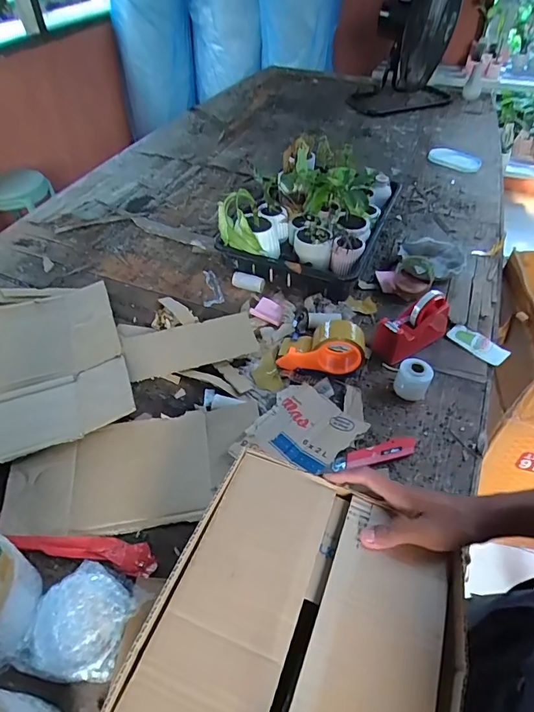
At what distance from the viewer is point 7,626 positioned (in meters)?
0.49

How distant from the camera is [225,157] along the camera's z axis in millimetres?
1486

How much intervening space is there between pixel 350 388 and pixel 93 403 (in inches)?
17.77

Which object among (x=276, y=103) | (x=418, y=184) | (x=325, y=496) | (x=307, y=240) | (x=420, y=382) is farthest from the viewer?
(x=276, y=103)

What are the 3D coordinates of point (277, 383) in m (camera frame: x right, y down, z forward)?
(0.019, 0.051, 0.832)

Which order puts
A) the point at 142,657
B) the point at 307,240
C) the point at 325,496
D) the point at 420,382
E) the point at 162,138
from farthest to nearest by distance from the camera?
the point at 162,138 > the point at 307,240 > the point at 420,382 > the point at 325,496 > the point at 142,657

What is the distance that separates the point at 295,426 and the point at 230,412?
11.1 cm

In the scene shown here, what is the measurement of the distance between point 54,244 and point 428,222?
996mm

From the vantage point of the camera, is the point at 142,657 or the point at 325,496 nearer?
the point at 142,657

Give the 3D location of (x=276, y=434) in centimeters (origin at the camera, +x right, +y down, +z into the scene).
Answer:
(1.5, 12.7, 71.9)

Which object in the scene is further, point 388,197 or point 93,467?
point 388,197

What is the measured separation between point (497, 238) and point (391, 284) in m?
0.38

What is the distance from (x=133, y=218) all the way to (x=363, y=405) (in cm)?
82.3

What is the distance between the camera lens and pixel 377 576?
435mm

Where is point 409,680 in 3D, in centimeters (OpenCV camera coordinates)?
(12.3, 27.9, 38.5)

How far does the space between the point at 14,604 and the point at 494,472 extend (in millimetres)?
1021

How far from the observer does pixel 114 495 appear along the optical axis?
672mm

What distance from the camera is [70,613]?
1.778 ft

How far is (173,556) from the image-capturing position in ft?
2.03

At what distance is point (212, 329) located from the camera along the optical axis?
890mm

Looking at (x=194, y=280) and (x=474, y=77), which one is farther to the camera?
(x=474, y=77)

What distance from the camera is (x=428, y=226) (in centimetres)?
121.8

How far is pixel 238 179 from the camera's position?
1379mm
